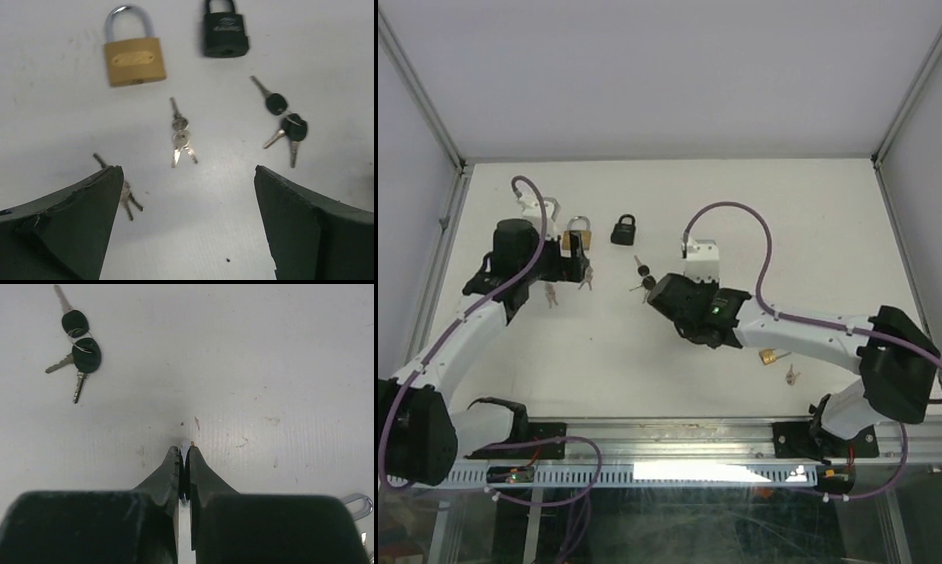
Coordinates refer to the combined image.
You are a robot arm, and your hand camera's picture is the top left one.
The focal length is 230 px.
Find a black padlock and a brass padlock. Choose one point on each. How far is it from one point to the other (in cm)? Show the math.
Black padlock: pixel (225, 34), depth ≈ 27.5 cm
Brass padlock: pixel (133, 58), depth ≈ 26.7 cm
Offset across the image ≈ 11.3 cm
Depth offset = 27.5 − 26.7 = 0.8 cm
Total distance = √(offset across the image² + depth offset²) = √(11.3² + 0.8²) = 11.3 cm
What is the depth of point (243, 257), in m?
0.277
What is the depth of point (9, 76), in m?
0.263
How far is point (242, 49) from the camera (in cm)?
28.3
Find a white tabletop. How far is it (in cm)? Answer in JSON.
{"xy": [53, 116], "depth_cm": 26.5}
